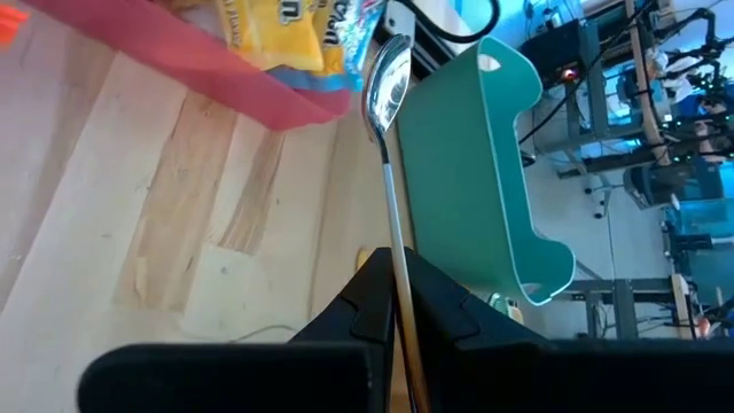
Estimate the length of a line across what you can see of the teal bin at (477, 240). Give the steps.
True size: about 23.5 cm
Edges: (457, 57), (503, 293)
Apparent size = sqrt((503 - 457)^2 + (293 - 57)^2) = 240 px
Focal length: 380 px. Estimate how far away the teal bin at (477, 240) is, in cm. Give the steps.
Distance from the camera = focal length * true size / apparent size = 380 * 23.5 / 240 = 37.2 cm
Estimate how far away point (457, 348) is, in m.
0.061
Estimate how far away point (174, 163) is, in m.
0.253
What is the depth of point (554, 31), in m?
3.186
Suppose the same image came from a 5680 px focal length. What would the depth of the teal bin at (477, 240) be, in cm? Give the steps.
Distance from the camera = focal length * true size / apparent size = 5680 * 23.5 / 240 = 556.2 cm
